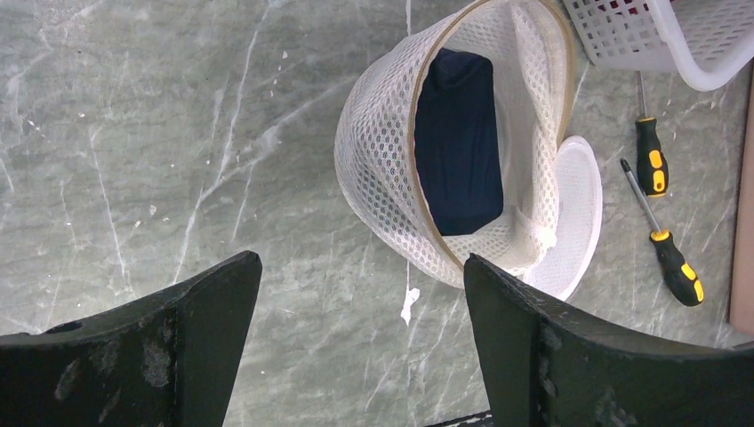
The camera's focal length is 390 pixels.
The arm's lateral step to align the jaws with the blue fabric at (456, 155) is 66 mm to the right.
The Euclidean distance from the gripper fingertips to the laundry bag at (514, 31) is 161 mm.
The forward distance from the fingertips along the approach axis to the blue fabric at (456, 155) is 141 mm.
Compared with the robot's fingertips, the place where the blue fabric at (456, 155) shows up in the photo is higher.
